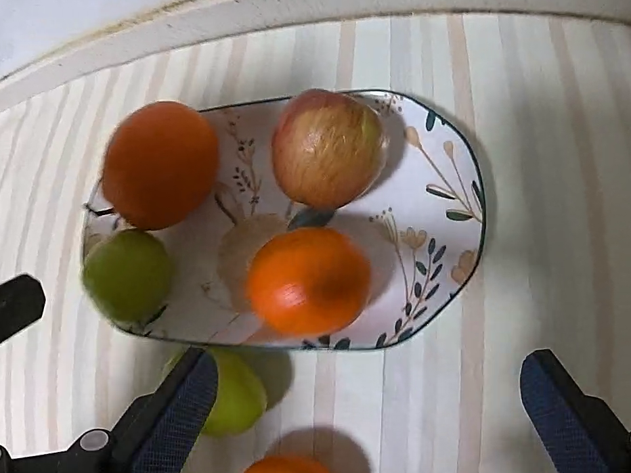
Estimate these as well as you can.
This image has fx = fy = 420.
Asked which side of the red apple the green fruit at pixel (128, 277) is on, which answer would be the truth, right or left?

Left

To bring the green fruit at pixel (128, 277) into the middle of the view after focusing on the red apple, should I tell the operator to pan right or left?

Left

